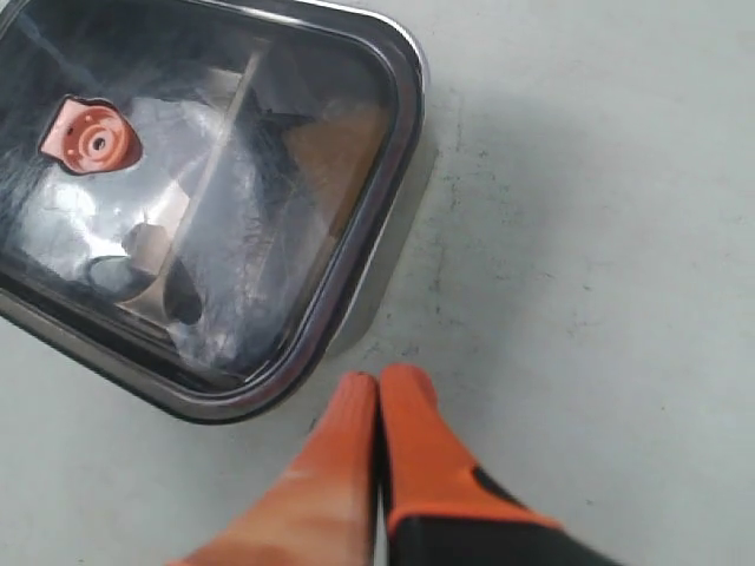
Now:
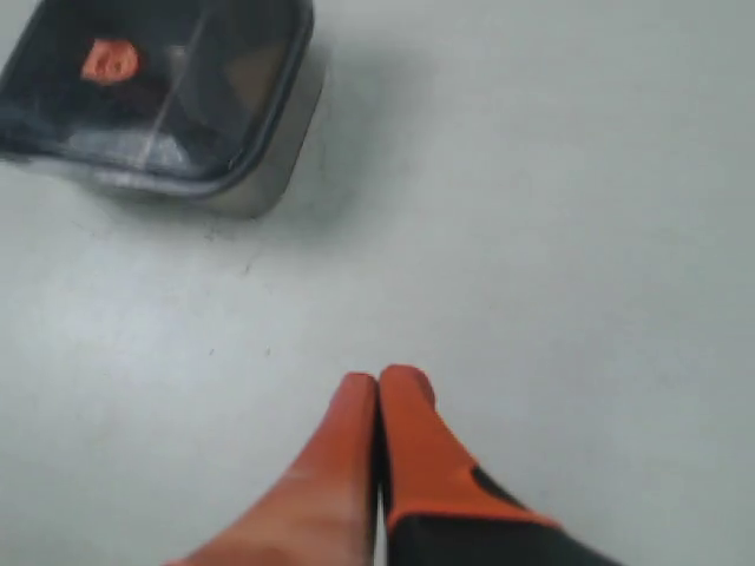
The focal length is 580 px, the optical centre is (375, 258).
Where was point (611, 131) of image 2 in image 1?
out of view
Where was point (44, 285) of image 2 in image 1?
[48, 388]
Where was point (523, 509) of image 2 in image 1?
on the gripper
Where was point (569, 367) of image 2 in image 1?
out of view
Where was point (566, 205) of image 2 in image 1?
out of view
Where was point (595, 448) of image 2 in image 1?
out of view
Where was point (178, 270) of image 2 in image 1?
hidden
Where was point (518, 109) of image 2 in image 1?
out of view
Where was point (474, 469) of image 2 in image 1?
on the gripper
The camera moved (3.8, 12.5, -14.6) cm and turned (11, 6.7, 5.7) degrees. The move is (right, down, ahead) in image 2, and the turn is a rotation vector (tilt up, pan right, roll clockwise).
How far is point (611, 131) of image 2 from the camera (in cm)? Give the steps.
Match in image 1: out of view, so can't triangulate
Depth by eye ≈ 35.6 cm
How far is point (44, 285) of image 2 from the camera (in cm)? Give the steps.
Match in image 1: (48, 388)
Lens distortion: small
With the camera's turn undone = (48, 388) rotated by (-11, -6.7, -5.7) degrees = (-54, 570)
Disparity in y = 570 - 285 = 285 px
Pixels from centre = 570 - 258 = 312 px
Depth = (focal length · move down - pixels from centre · move ahead) / disparity = (580 · 12.5 - 312 · (-14.6)) / 285 = (7250 - (-4555.2)) / 285 = 11805.2 / 285 = 41.4 cm
